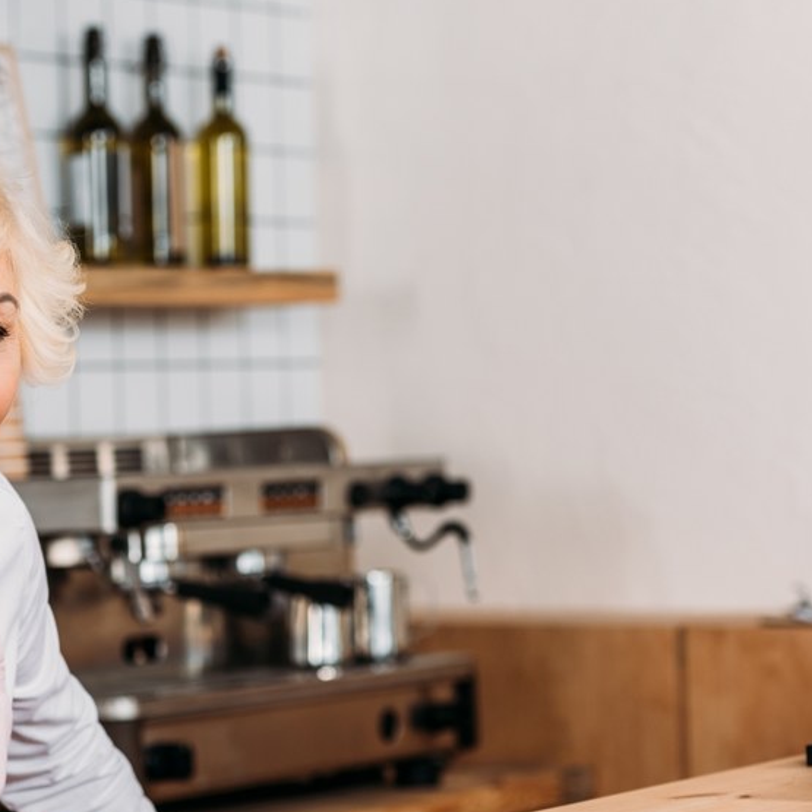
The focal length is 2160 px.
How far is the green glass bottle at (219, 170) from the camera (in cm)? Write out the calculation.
Opposite edges: (218, 46), (225, 267)
Actual size ≈ 35.2 cm
Apparent size = √((225 - 218)² + (267 - 46)²) = 221 px
Distance from the camera = focal length · actual size / apparent size = 2160 · 35.2 / 221 = 344.0 cm
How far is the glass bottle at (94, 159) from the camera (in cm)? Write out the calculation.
Opposite edges: (96, 26), (94, 264)
Actual size ≈ 36.3 cm
Apparent size = √((96 - 94)² + (264 - 26)²) = 238 px
Distance from the camera = focal length · actual size / apparent size = 2160 · 36.3 / 238 = 329.4 cm
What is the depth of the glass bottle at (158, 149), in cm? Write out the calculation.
Opposite edges: (159, 36), (158, 265)
Actual size ≈ 35.4 cm
Apparent size = √((159 - 158)² + (265 - 36)²) = 229 px
Distance from the camera = focal length · actual size / apparent size = 2160 · 35.4 / 229 = 333.9 cm
